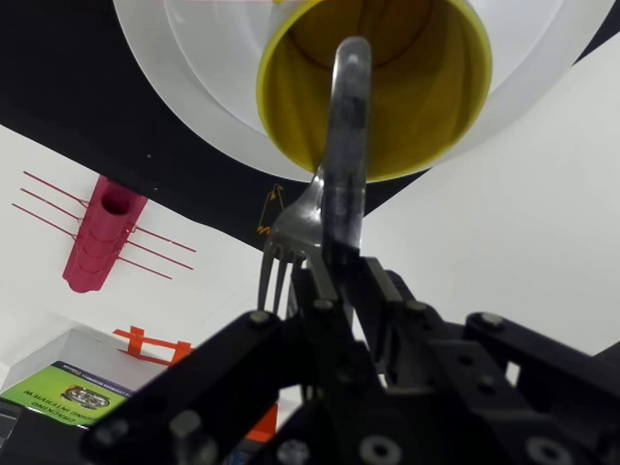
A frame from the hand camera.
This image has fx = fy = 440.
Question: How wide should I open the fingers to get around the knife? Give it in centimeters. Leave out the unit.
Answer: 1.5

Question: Which of these two is further from the camera: the knife, the cup?
Answer: cup

Question: Longest visible extent of the knife? Give it in centimeters. Leave out the unit.
Answer: 8.0

Question: For the log: distance between the knife at pixel (349, 130) and the cup at pixel (422, 110)? Give it in centimeters. Leave out the unit.
Answer: 6.1

